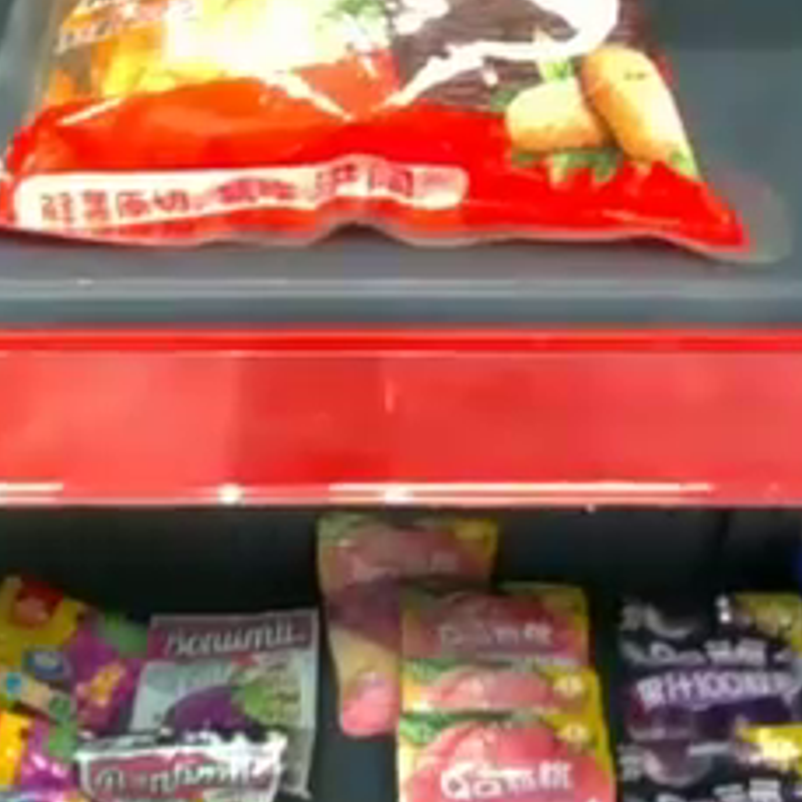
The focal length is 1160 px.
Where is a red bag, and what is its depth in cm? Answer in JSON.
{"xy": [358, 61], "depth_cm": 25.7}
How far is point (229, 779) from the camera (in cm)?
60.5
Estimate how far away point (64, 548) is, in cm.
73.0
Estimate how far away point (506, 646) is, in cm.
67.5
